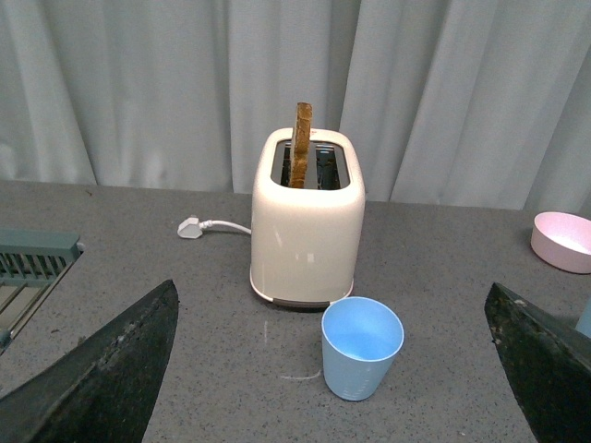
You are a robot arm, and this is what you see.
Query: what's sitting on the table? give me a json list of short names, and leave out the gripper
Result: ["cream toaster", "brown slice in the toaster", "white plug and cord", "light blue cup", "pink bowl", "grey-green rack", "blue object at the right edge"]
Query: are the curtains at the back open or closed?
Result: closed
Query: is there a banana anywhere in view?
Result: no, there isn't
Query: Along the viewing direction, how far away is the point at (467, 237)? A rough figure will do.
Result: 25in
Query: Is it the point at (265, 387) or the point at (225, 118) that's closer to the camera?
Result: the point at (265, 387)
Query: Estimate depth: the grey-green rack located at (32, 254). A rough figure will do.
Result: 22in
